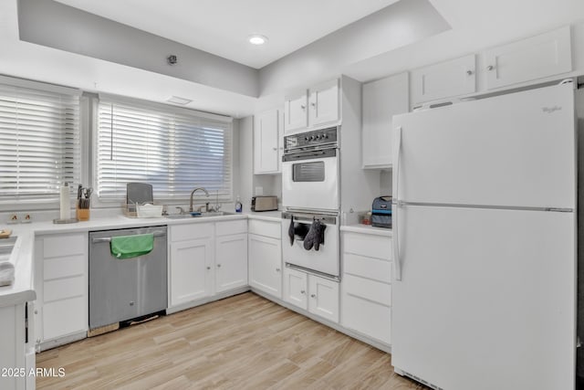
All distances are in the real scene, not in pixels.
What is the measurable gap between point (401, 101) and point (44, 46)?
2.58 metres

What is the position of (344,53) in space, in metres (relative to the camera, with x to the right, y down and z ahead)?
(0.41, -1.11, 2.42)

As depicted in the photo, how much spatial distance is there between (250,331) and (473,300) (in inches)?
69.5

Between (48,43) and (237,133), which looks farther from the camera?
(237,133)

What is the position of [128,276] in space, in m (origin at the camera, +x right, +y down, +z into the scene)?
(-1.43, 0.71, 2.70)

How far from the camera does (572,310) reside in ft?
4.58

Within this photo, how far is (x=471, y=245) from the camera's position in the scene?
1.67 meters

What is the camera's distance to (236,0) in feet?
6.88

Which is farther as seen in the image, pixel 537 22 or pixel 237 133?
pixel 237 133

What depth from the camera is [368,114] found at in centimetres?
270

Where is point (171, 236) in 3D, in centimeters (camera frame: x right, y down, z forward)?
(-116, 39, 295)

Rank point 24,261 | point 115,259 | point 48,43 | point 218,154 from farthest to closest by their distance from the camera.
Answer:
point 218,154
point 115,259
point 48,43
point 24,261

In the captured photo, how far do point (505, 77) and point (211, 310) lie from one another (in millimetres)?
3104

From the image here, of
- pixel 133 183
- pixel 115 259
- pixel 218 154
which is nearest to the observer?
pixel 115 259

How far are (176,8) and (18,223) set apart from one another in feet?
7.22

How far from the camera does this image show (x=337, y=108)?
2.62 metres

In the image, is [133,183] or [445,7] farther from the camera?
[133,183]

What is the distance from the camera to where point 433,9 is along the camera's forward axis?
1905mm

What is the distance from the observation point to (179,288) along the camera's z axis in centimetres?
301

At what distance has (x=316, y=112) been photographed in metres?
2.80

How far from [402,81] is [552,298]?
175cm

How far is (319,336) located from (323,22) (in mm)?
2514

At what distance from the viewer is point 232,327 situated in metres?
2.72
